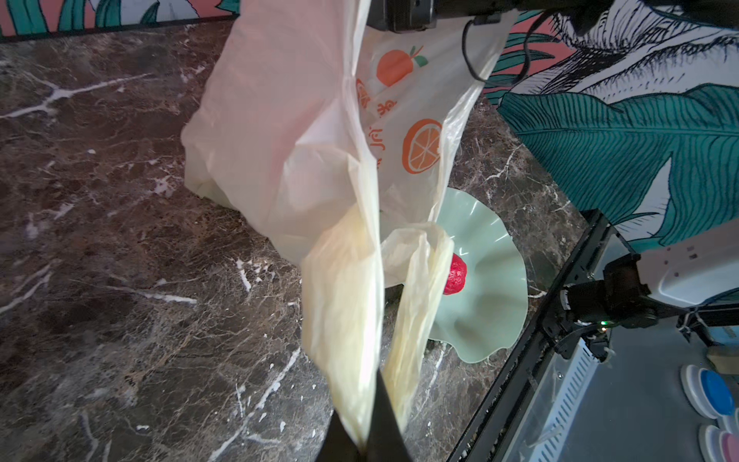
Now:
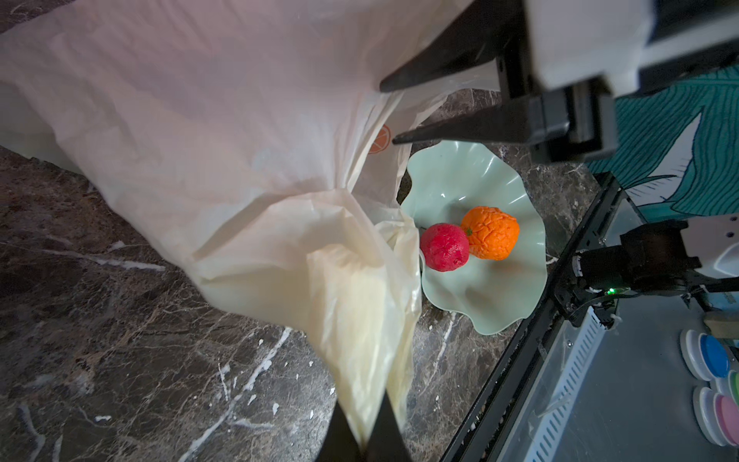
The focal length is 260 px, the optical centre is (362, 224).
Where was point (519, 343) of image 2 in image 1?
[509, 373]
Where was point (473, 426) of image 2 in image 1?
[465, 454]
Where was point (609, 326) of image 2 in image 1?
[602, 359]
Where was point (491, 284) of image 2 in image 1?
[478, 317]
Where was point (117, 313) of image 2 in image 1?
[158, 338]
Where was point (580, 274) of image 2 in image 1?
[568, 307]
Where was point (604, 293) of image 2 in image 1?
[591, 325]
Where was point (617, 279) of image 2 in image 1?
[601, 311]
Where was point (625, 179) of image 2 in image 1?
[613, 216]
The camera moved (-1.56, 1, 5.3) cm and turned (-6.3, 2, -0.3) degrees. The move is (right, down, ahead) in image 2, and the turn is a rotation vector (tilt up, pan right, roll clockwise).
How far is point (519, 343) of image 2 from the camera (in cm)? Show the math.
Same point in image 1: (509, 373)
Lens distortion: small, but non-square pixels can throw off triangulation
Depth by eye: about 37.2 cm
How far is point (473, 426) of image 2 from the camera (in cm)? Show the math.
Same point in image 1: (465, 454)
Lens distortion: small, but non-square pixels can throw off triangulation
Depth by eye: about 30.9 cm
